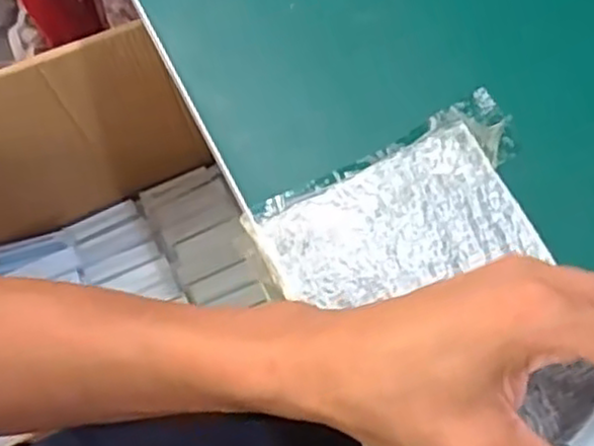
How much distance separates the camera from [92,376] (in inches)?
12.59

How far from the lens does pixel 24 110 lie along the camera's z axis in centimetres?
82.5

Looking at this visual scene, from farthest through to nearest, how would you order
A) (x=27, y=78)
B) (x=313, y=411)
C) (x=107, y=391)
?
(x=27, y=78), (x=107, y=391), (x=313, y=411)

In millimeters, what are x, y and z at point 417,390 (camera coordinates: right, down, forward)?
(43, 59, 253)

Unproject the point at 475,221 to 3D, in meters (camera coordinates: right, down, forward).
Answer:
(0.087, -0.001, 0.342)

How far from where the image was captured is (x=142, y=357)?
0.308 m

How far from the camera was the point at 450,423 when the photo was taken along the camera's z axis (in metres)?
0.248

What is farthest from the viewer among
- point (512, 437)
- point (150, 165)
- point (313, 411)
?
point (150, 165)

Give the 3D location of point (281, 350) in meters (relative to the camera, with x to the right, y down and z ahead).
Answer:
(-0.005, 0.049, 0.284)

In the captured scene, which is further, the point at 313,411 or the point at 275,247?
the point at 275,247

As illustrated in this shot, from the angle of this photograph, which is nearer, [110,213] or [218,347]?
[218,347]

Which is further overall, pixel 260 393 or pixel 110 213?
pixel 110 213

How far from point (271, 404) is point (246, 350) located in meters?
0.023

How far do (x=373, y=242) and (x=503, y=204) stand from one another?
6.7 cm

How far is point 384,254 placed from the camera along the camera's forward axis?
0.340m

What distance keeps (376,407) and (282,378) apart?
3.9cm

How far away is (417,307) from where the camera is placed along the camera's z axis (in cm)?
27.1

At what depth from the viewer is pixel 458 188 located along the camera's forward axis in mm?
348

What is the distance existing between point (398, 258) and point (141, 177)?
0.749 meters

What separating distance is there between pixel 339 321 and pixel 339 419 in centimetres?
3.8

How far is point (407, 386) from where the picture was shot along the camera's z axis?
25.5cm

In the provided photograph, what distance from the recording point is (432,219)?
34.4cm

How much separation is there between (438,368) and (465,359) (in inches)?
0.41
